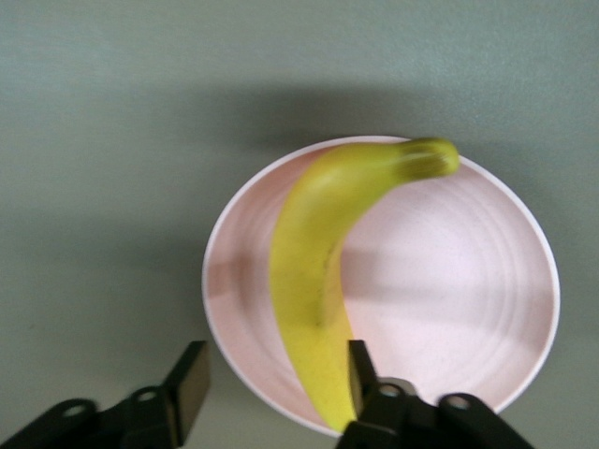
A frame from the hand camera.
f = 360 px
How much further along its pointing direction must the tool tip go to reach the level of the pink plate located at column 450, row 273? Give it in cm.
Answer: roughly 4.8 cm
Please say whether the banana lies to the right of the robot's hand.
Answer: yep
I'm trying to aim at the pink plate — tell me the sideways and up/down shift. Give it in cm.
Answer: 9.8 cm to the right, 2.7 cm up
In the approach direction, what's the distance between the fingertips and the banana? Give it in cm.
Answer: roughly 1.4 cm
